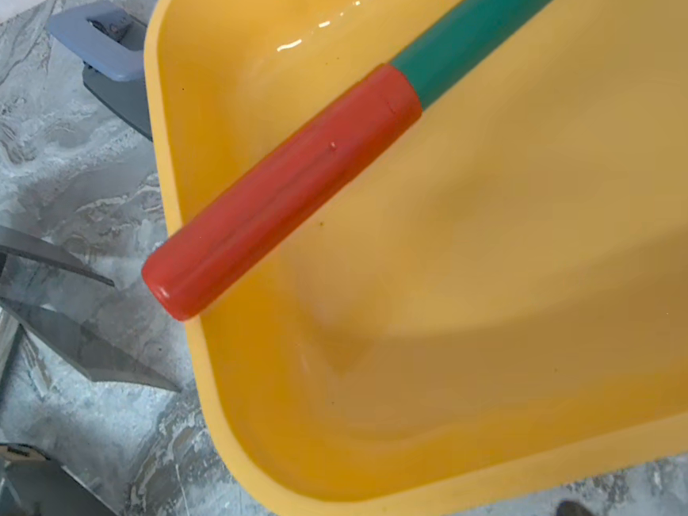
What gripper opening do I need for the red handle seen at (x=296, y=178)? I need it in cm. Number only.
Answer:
2.4
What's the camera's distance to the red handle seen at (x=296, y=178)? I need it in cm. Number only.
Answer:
18.1
